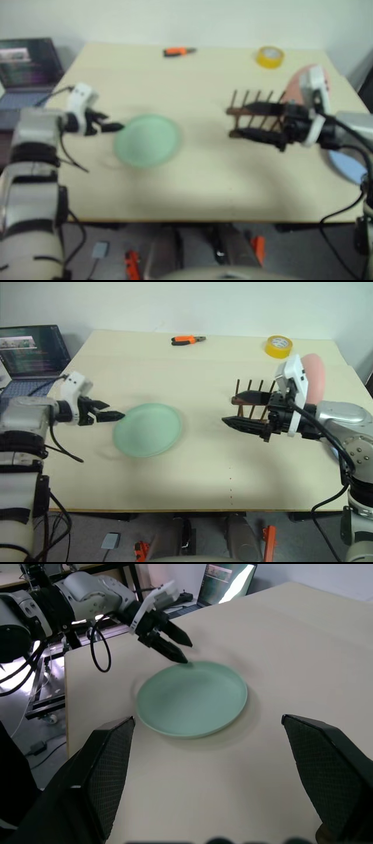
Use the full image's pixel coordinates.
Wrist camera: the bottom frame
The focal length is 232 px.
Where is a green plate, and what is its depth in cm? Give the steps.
Pixel: (192, 698)
Edges: (136, 699), (246, 699)
Size in pixels = 246 - 136 = 110 px
Physical size: about 18.3 cm
Depth = focal length * physical size / size in pixels = 232 * 18.3 / 110 = 38.6 cm
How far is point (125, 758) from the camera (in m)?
0.092
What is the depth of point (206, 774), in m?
0.296
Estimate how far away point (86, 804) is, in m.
0.061
